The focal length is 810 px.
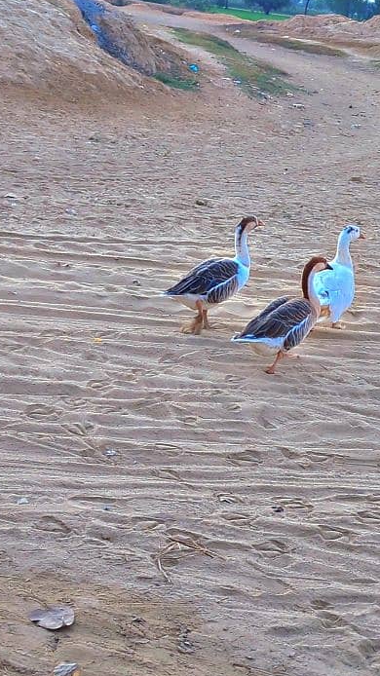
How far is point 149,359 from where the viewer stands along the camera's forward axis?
21.0 feet

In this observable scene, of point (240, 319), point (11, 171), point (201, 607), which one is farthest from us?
point (11, 171)

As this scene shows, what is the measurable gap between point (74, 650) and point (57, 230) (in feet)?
20.8

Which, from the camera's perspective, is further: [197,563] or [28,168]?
[28,168]

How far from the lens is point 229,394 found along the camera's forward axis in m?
5.94

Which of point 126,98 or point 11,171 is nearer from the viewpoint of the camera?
point 11,171

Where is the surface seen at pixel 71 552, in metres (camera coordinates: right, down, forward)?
(-0.61, 1.11, 4.19)

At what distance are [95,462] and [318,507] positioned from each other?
1.37 meters

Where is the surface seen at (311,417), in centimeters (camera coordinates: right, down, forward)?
(86, 56, 573)

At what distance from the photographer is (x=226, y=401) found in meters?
5.84

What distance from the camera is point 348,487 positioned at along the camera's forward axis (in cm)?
496

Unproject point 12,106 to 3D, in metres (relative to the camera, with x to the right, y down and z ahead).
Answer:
(-3.49, -4.54, 16.06)

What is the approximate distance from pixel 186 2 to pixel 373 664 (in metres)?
69.2

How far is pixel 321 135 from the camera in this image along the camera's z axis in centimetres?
1840

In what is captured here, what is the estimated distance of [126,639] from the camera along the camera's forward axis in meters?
3.69

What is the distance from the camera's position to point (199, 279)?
6752mm

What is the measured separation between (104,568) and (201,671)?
80cm

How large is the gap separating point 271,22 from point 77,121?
3731cm

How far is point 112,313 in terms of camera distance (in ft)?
23.5

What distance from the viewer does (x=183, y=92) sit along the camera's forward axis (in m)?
20.7

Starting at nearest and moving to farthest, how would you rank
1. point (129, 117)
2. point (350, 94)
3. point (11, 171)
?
point (11, 171) → point (129, 117) → point (350, 94)

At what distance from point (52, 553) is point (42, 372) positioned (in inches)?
81.3

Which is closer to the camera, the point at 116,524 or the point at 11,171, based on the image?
the point at 116,524
